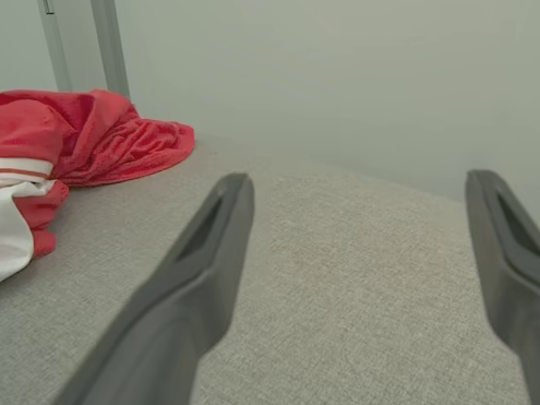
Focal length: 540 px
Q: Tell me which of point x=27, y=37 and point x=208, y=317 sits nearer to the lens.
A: point x=208, y=317
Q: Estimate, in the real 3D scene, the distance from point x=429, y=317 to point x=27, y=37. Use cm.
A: 89.8 centimetres
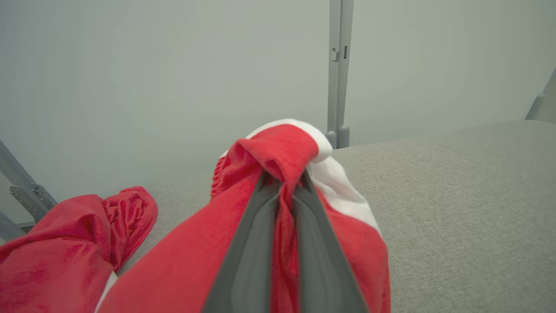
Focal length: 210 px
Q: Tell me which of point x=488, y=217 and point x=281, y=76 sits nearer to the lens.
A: point x=488, y=217
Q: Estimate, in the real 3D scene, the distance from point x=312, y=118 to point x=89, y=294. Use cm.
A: 60.3 centimetres
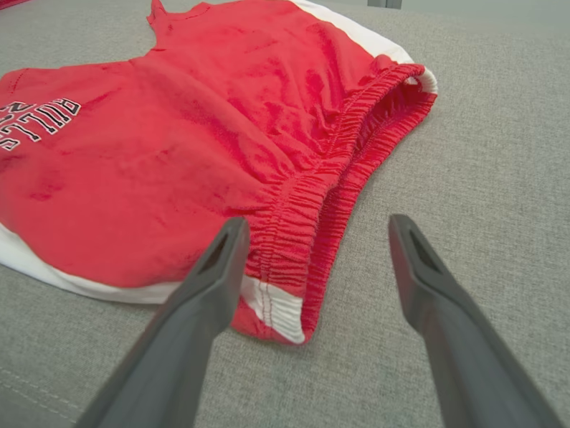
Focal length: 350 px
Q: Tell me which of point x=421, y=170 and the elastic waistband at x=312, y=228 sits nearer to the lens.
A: the elastic waistband at x=312, y=228
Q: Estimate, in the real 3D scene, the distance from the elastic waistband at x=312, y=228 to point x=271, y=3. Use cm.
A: 31.4 centimetres
